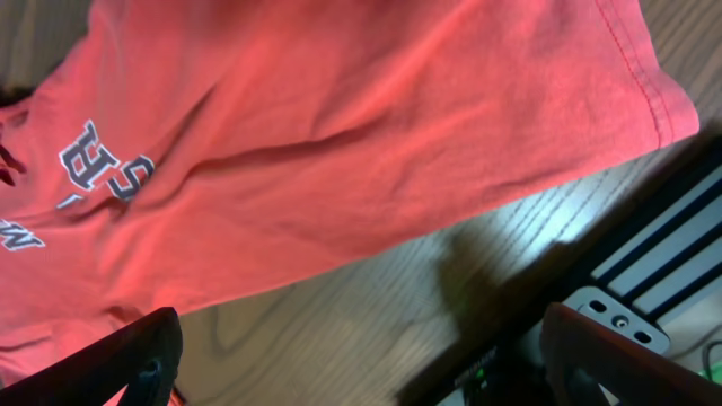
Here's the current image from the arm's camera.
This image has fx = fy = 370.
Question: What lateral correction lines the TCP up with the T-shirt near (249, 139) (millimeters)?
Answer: left: 75 millimeters

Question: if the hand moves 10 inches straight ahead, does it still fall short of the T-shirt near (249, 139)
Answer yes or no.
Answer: no

